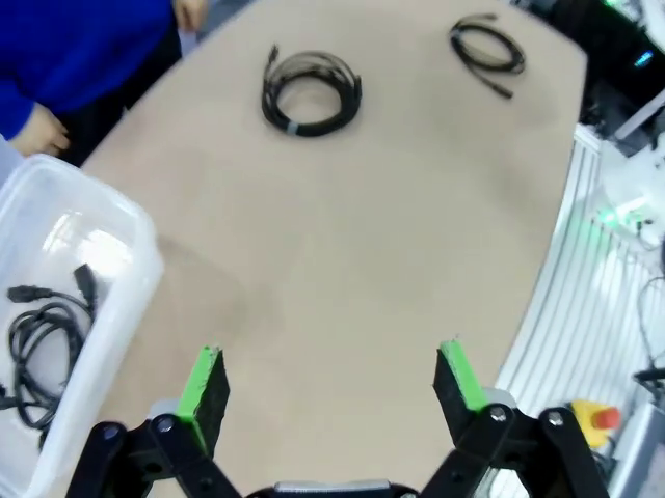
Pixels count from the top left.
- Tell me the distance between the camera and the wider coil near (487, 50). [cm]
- 56.1 centimeters
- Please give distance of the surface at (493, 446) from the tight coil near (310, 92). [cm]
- 49.7 centimeters
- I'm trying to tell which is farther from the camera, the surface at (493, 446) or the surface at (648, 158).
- the surface at (648, 158)
